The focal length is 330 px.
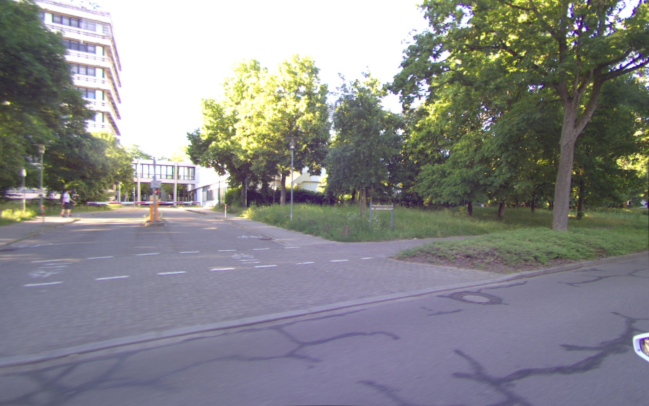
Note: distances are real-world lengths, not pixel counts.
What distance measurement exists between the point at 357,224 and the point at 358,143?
13.8 feet

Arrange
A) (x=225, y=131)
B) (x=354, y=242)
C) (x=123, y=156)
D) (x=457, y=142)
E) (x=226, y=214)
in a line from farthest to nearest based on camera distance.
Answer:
(x=123, y=156) > (x=225, y=131) > (x=226, y=214) > (x=457, y=142) > (x=354, y=242)

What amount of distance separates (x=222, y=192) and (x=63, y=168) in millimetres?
17033

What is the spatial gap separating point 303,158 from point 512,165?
13381mm

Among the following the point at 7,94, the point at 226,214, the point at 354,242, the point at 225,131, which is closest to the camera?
the point at 354,242

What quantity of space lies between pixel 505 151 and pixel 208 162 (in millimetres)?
21905

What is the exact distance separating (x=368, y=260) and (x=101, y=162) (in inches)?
1321

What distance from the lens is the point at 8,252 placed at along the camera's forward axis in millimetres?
8091

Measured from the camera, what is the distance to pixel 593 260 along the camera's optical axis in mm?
9730

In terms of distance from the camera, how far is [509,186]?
1807 centimetres

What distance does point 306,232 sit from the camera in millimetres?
13135

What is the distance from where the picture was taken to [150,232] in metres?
12.1

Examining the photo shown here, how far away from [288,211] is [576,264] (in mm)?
12046

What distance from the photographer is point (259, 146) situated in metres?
23.7

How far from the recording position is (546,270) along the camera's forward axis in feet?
26.6

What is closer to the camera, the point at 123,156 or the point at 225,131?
the point at 225,131

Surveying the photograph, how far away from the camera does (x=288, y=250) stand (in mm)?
9323

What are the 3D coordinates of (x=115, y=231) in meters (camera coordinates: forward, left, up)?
(12.47, 7.94, -0.92)

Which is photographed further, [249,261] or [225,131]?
[225,131]

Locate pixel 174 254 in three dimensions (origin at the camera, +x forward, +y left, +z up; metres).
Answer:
(8.16, 3.73, -1.17)

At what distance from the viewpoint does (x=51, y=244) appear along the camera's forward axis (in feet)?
30.9

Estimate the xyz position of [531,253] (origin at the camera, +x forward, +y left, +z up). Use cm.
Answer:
(890, -547, -125)

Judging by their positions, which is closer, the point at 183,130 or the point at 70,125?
the point at 183,130
